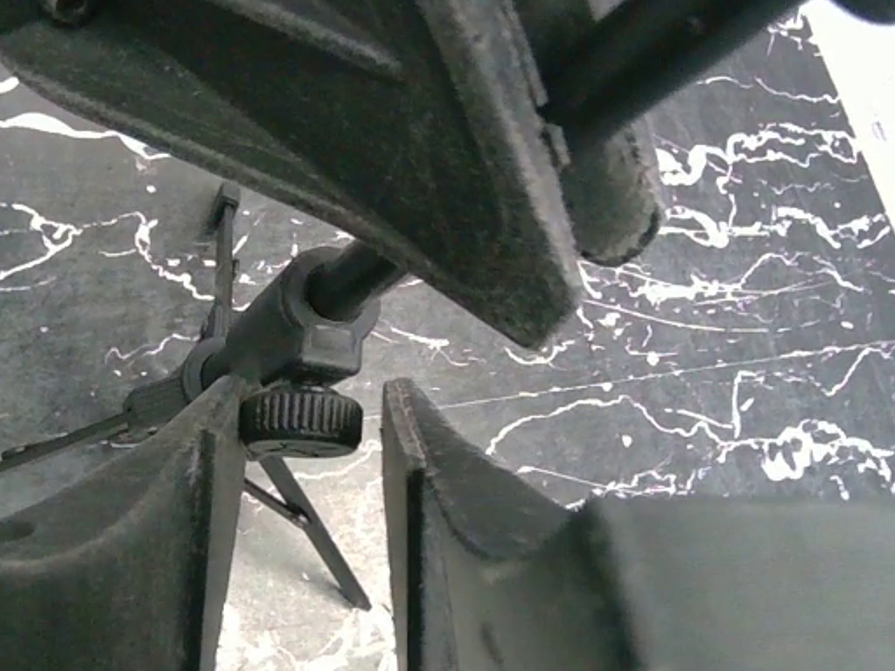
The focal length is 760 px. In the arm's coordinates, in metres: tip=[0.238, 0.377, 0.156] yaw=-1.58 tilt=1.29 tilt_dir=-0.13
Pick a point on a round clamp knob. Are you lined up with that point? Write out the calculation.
Round clamp knob: at (301, 421)
Where the gripper would land if it went straight down: (311, 392)
Error right in the picture ≈ -0.007 m
Error up in the picture ≈ -0.010 m
Picture right, in the arm's axes = (cos(yaw), sin(yaw)) = (cos(-1.58), sin(-1.58)) = (-0.009, -1.000)
Picture up, in the arm's axes = (-sin(yaw), cos(yaw)) = (1.000, -0.009)
Move = error right · picture right + error up · picture up = -0.007 · (-0.009, -1.000) + (-0.010) · (1.000, -0.009) = (-0.010, 0.007) m
Goal = tip + move = (0.238, 0.377) + (-0.010, 0.007) = (0.228, 0.384) m
Distance to move = √((-0.010)² + 0.007²) = 0.012 m
Lined up (within 0.02 m)? 0.012 < 0.02, so yes
